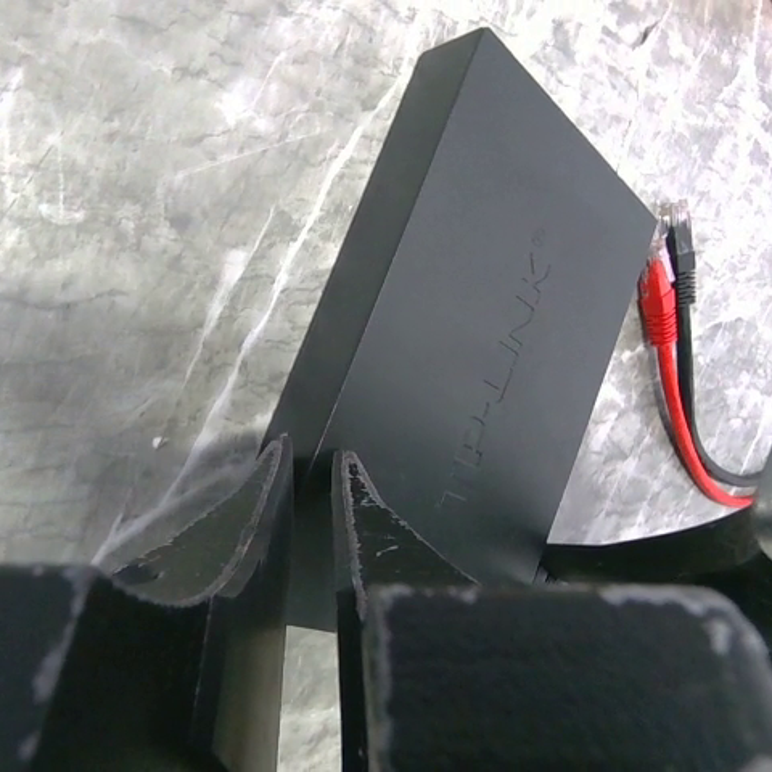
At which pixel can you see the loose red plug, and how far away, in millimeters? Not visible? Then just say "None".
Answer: (655,298), 253mm
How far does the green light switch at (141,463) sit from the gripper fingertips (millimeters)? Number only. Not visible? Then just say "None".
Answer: None
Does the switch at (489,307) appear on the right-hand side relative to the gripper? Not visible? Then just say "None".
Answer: Yes.
